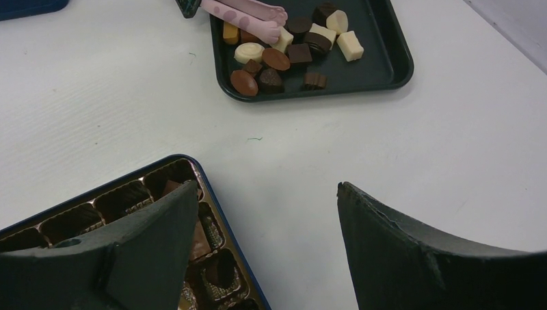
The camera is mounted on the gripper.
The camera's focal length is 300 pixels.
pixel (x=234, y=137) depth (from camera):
33.0 centimetres
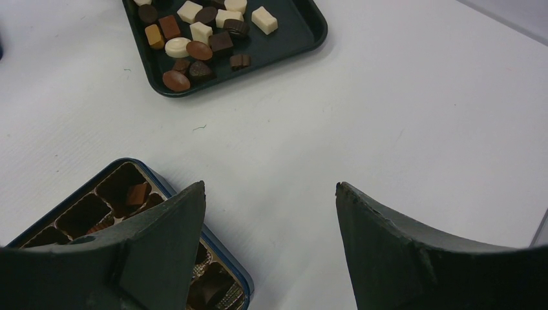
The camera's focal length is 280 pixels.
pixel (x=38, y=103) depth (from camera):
35.3 centimetres
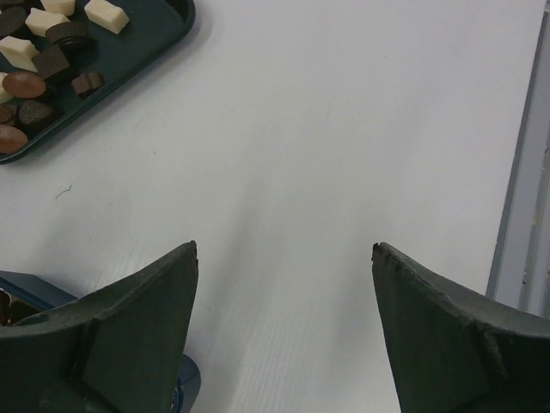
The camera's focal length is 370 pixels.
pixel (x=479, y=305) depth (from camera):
8.0 centimetres
